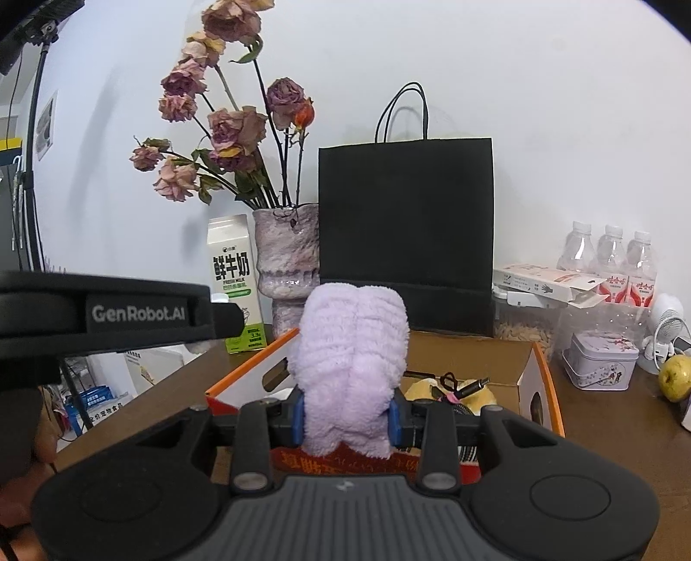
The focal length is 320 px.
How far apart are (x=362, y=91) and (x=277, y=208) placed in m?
0.264

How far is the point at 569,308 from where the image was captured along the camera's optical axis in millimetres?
401

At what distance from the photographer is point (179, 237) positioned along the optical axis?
2.403 feet

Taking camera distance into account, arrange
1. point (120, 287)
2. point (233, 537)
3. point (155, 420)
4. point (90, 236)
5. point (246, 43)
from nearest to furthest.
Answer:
point (233, 537), point (120, 287), point (246, 43), point (155, 420), point (90, 236)

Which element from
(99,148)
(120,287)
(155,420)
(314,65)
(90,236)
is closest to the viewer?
(120,287)

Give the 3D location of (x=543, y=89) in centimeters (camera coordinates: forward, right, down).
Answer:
(34.8, 31.6, -35.5)

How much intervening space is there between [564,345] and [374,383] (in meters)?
0.448

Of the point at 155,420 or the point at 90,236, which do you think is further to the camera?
the point at 90,236

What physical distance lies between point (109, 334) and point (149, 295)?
0.017 meters

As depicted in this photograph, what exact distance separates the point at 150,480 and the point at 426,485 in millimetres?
55

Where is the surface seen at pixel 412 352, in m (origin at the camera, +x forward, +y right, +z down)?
(0.431, 0.090, 0.058)

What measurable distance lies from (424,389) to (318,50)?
0.605 m

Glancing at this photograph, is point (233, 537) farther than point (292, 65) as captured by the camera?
No

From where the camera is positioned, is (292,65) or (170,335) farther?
(292,65)

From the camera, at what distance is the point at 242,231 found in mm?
491

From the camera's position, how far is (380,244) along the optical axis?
43.5cm

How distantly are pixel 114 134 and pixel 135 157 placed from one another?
57.6 centimetres

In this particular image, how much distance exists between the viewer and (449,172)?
0.362 metres

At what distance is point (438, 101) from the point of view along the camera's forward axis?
16.79 inches

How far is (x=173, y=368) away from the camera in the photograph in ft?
2.988

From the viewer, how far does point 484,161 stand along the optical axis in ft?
1.095

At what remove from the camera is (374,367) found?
119 mm

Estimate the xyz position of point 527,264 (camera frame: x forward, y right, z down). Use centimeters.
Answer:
(44.2, 28.3, -7.3)
